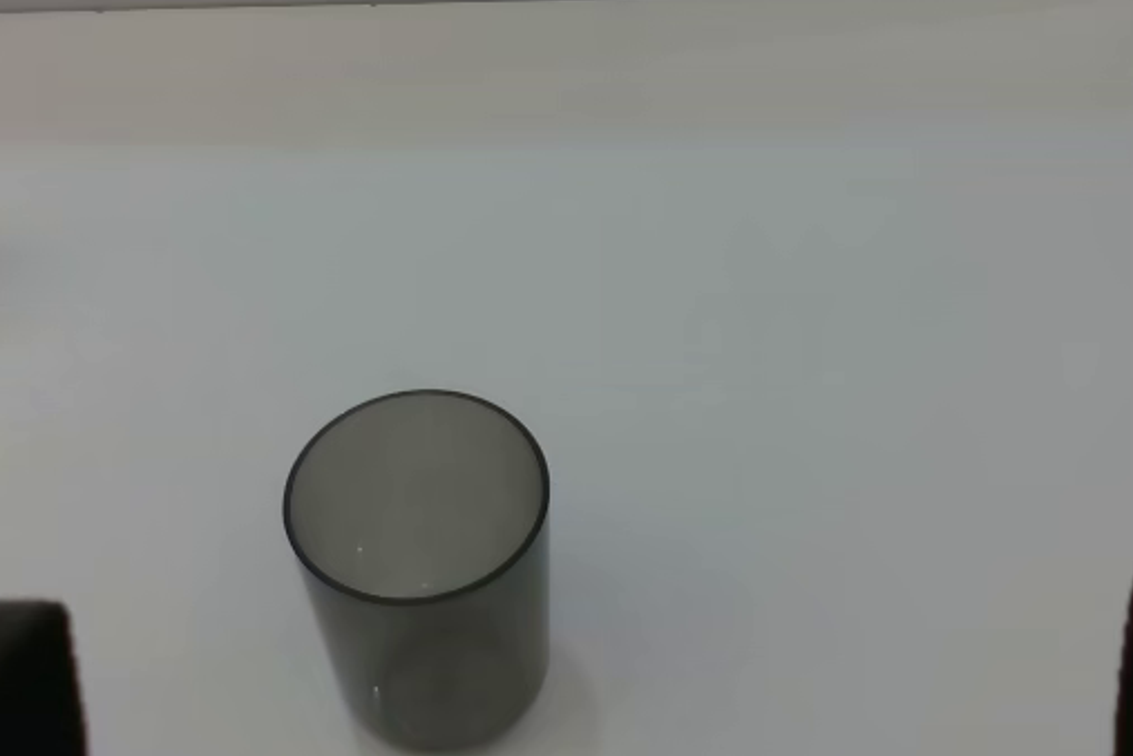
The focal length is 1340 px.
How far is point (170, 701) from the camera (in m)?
0.417
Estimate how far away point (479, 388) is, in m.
0.504
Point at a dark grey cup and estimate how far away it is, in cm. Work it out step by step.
Location: (416, 497)
Edge pixels: (416, 392), (416, 748)
Size in the image = 748 - 392 = 356 px
Actual size: about 10.5 cm
Depth = focal length * actual size / size in the image = 1340 * 10.5 / 356 = 39.5 cm
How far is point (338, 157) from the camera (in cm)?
60.4
